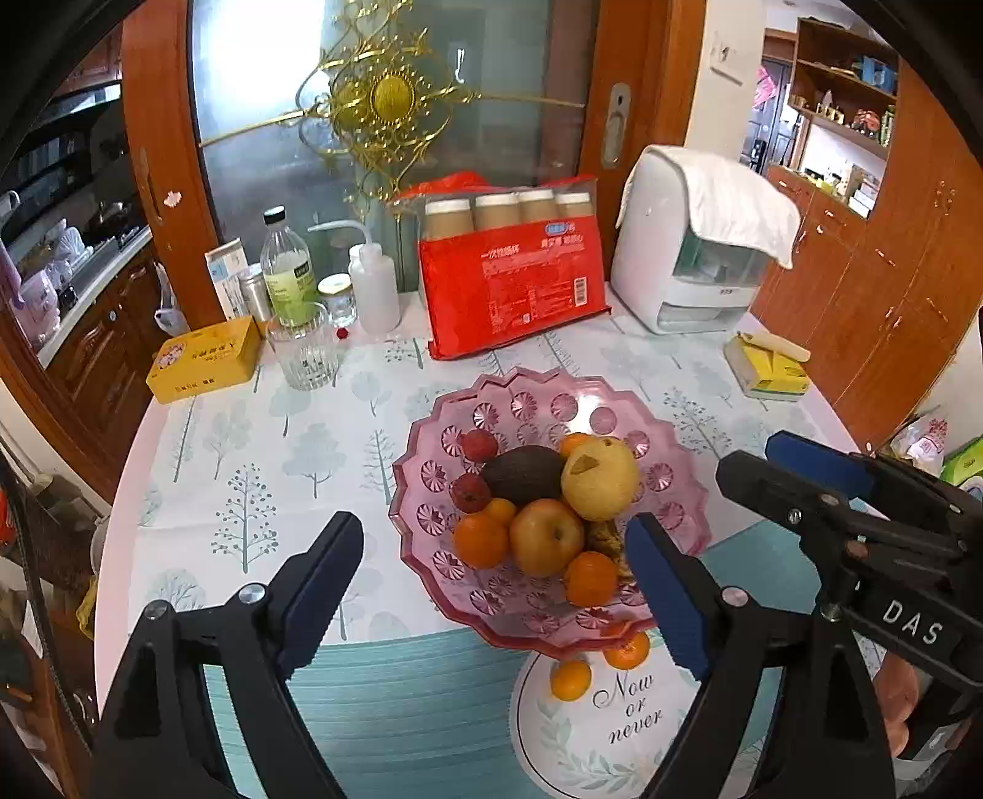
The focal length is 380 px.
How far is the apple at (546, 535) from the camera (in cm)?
30.5
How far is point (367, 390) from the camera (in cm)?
45.3
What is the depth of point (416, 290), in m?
0.626
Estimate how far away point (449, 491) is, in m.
0.336
